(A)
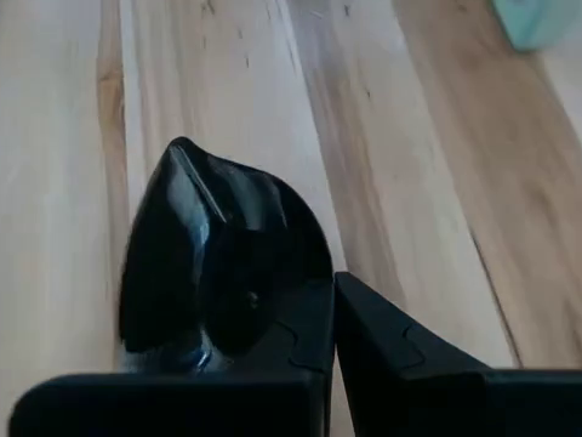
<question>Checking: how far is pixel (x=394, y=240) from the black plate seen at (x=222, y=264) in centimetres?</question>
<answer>6.1</answer>
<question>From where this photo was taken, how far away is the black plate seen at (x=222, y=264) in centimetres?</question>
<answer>12.0</answer>
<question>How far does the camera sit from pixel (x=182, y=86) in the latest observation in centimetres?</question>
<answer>18.5</answer>
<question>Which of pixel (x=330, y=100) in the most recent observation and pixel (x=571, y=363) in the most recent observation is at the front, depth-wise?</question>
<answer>pixel (x=571, y=363) in the most recent observation</answer>
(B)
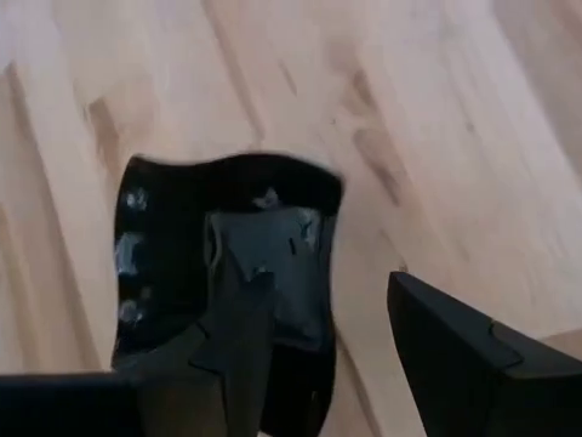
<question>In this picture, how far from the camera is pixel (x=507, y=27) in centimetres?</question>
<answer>12.1</answer>
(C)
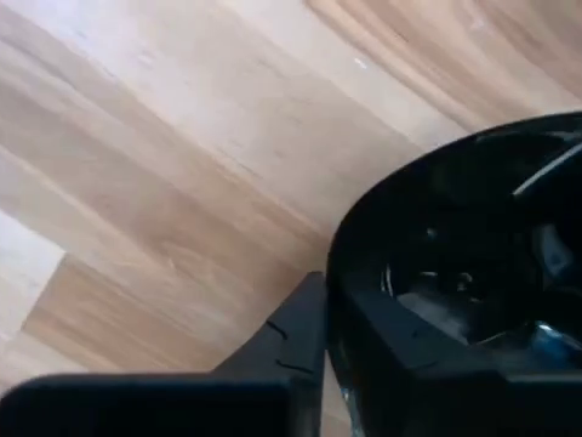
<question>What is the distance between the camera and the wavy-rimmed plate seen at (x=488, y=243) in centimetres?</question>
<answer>11.9</answer>
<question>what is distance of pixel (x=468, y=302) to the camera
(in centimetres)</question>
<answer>12.2</answer>
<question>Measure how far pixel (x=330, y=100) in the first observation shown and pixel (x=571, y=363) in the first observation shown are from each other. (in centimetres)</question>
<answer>12.5</answer>
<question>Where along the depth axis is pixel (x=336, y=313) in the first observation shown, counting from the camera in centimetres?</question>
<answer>8.4</answer>
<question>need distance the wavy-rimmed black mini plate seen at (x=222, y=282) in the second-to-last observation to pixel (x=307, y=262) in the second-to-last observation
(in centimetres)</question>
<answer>3.2</answer>
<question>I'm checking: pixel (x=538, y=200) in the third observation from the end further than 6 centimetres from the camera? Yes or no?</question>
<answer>yes</answer>
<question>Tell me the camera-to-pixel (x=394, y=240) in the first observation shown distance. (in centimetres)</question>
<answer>14.0</answer>
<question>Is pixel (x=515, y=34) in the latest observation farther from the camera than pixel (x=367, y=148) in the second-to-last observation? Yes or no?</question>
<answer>no</answer>
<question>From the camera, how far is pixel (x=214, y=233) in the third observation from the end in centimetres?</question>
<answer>12.1</answer>
